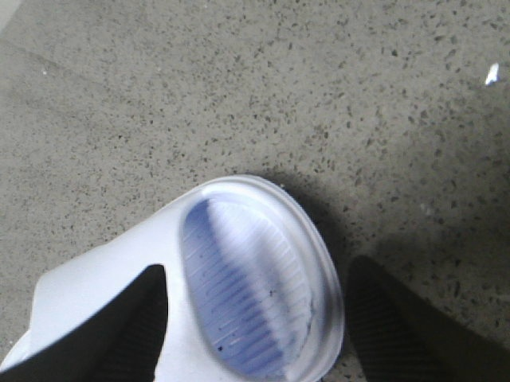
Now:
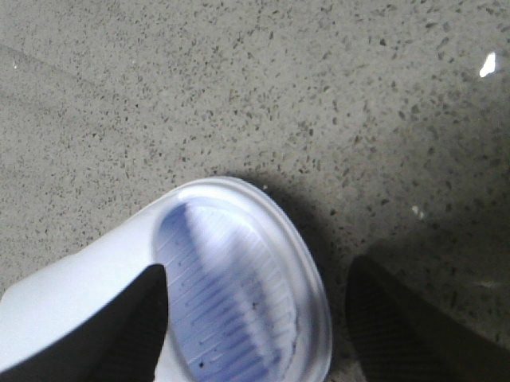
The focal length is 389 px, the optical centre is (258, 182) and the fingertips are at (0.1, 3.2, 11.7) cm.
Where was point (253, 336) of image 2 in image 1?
[269, 321]
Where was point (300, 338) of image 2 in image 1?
[315, 319]
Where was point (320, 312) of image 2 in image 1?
[334, 297]
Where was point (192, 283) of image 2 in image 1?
[213, 274]
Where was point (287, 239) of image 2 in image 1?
[304, 231]
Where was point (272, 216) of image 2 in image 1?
[291, 211]
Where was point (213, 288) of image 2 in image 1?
[233, 278]
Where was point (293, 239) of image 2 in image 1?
[310, 231]
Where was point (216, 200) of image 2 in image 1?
[237, 196]
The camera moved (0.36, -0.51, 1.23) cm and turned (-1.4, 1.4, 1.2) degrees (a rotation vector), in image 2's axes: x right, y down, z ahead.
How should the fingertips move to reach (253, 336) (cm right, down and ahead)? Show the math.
Match in image 1: (269, 321)
Lens distortion: small
With the camera's turn undone = (269, 321) rotated by (1.4, -1.4, -1.2) degrees = (262, 310)
Parallax in y = 310 - 336 = -26 px
Pixels from centre = 310 - 182 = 128 px
Depth = (focal length * move down - pixels from centre * move ahead) / parallax = (389 * (-0.51) - 128 * 1.23) / (-26) = (-198.39 - 157.44) / (-26) = -355.83 / (-26) = 13.7 cm
Right of the camera = (x - centre x) * depth / focal length = (253 - 258) * 13.7 / 389 = -0.2 cm
Down from the camera = (y - centre y) * depth / focal length = (336 - 182) * 13.7 / 389 = 5.4 cm
From the fingertips = (right, down, depth) - fingertips = (-0.2, 5.4, 13.7) - (0.1, 3.2, 11.7) = (-0.3, 2.2, 2.0) cm
Between the fingers? no
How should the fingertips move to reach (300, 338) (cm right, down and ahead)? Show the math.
Match in image 1: (315, 319)
Lens distortion: small
With the camera's turn undone = (315, 319) rotated by (1.4, -1.4, -1.2) degrees = (308, 307)
Parallax in y = 307 - 338 = -31 px
Pixels from centre = 307 - 182 = 125 px
Depth = (focal length * move down - pixels from centre * move ahead) / parallax = (389 * (-0.51) - 125 * 1.23) / (-31) = (-198.39 - 153.75) / (-31) = -352.14 / (-31) = 11.4 cm
Right of the camera = (x - centre x) * depth / focal length = (300 - 258) * 11.4 / 389 = 1.2 cm
Down from the camera = (y - centre y) * depth / focal length = (338 - 182) * 11.4 / 389 = 4.6 cm
From the fingertips = (right, down, depth) - fingertips = (1.2, 4.6, 11.4) - (0.1, 3.2, 11.7) = (1.1, 1.4, -0.3) cm
Between the fingers? maybe
